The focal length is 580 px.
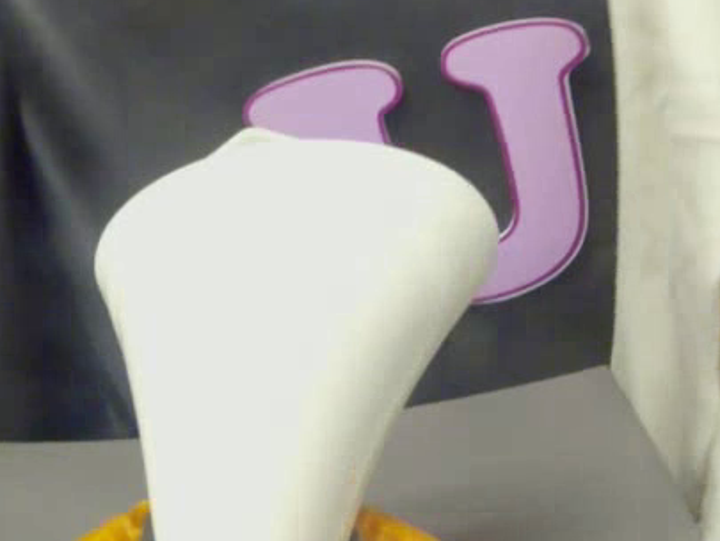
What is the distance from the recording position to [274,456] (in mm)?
107

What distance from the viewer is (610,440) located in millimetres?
268

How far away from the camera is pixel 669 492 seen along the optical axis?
22.1cm

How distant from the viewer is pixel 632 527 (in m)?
0.207

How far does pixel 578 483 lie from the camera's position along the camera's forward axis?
0.244m

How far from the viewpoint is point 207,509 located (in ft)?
0.339

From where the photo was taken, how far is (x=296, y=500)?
0.105 meters

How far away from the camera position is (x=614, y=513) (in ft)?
0.714
